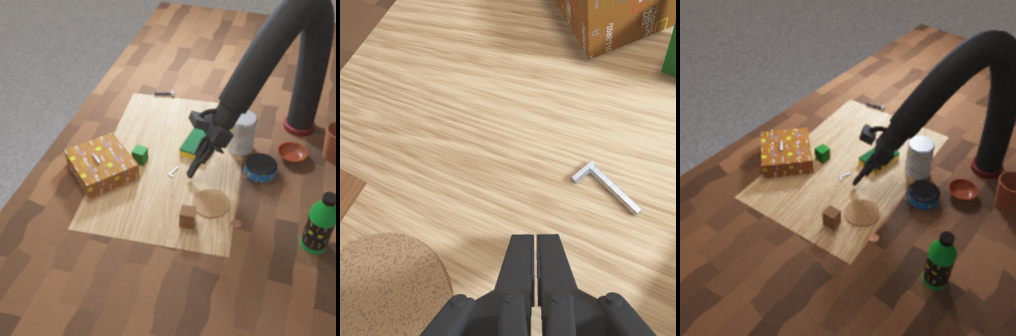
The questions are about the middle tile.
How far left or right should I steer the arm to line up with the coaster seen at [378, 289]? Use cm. I'd say 8.6 cm to the left.
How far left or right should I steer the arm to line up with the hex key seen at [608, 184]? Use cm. I'd say 3.9 cm to the right.
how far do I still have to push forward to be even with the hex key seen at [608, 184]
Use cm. 2.0 cm along the approach axis.
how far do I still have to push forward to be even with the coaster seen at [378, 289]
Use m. Still 0.014 m.
